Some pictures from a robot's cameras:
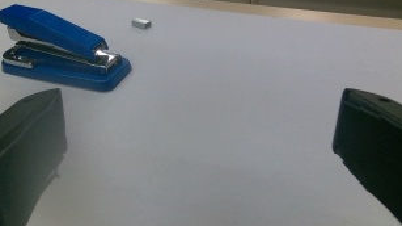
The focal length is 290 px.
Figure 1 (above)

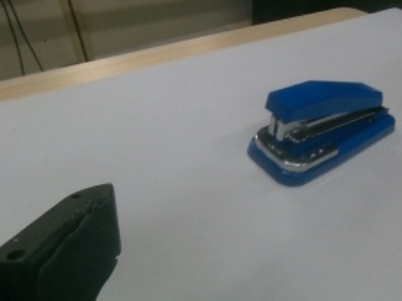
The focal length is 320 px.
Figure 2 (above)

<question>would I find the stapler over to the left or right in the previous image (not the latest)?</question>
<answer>left</answer>
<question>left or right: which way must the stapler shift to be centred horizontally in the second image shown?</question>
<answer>left</answer>
